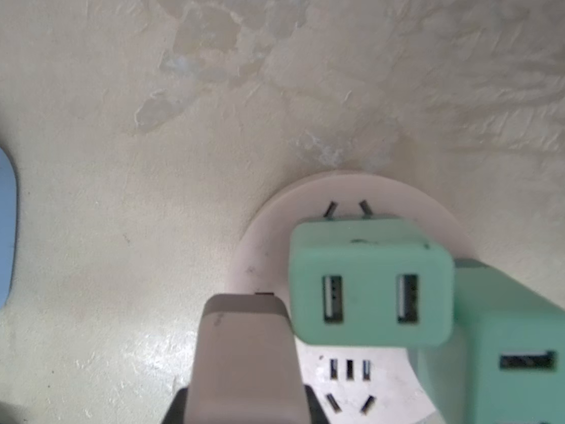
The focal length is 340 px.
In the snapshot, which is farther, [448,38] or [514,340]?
[448,38]

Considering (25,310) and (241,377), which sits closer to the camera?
(241,377)

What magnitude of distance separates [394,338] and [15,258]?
0.192 m

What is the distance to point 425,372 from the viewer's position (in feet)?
0.391

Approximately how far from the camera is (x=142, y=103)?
15.8 centimetres

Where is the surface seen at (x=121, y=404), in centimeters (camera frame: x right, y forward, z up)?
(-9.1, 18.1, -10.1)

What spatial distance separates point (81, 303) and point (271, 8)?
0.548 ft

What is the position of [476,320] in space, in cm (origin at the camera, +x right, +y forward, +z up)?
(4.7, 9.0, -2.5)

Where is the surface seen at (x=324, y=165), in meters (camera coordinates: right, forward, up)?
(0.018, 0.159, 0.020)

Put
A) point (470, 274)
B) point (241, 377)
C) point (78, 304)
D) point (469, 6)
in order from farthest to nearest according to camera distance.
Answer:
point (78, 304) > point (469, 6) > point (470, 274) > point (241, 377)

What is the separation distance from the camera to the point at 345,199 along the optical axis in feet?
0.455

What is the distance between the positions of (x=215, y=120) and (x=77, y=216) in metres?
0.087

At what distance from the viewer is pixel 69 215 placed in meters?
0.167

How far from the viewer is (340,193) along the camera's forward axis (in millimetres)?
139

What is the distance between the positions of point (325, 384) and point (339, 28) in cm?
13.9

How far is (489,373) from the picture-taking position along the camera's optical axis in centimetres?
9.0

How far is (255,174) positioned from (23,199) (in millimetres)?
125

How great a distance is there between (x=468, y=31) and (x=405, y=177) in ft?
0.192

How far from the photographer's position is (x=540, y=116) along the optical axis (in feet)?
0.504

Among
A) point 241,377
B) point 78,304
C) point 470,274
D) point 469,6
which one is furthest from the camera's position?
point 78,304

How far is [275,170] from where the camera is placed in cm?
16.0

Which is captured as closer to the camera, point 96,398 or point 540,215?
point 540,215

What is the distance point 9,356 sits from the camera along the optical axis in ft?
0.589
